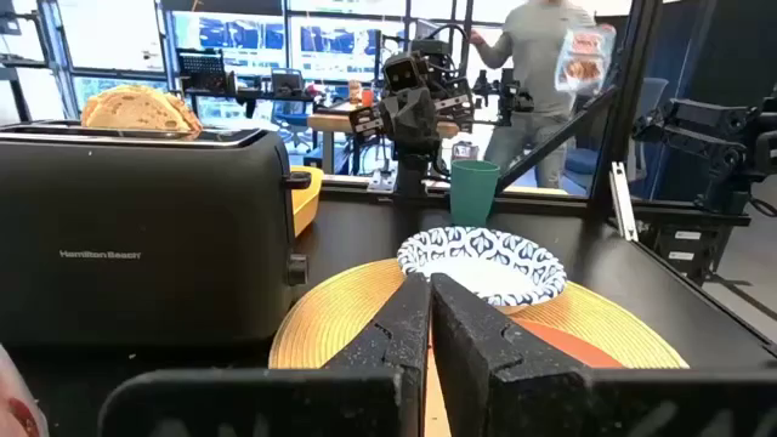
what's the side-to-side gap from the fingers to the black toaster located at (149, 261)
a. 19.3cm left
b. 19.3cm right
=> a
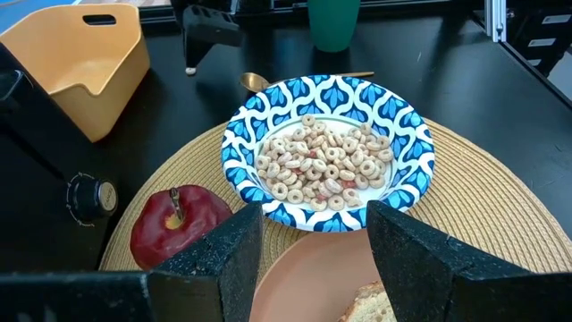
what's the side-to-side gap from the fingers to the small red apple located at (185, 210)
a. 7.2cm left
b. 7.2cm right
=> a
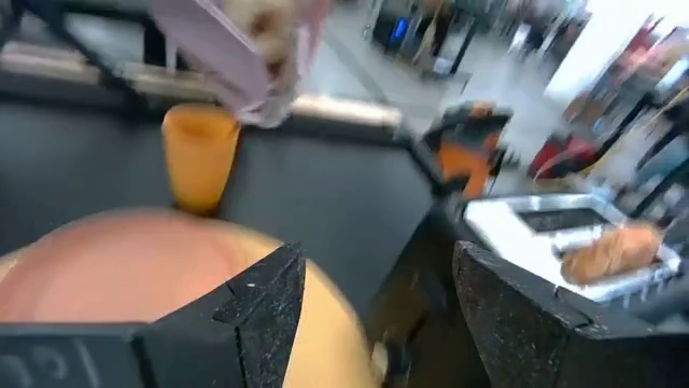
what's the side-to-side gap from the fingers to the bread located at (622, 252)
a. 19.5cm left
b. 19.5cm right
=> b
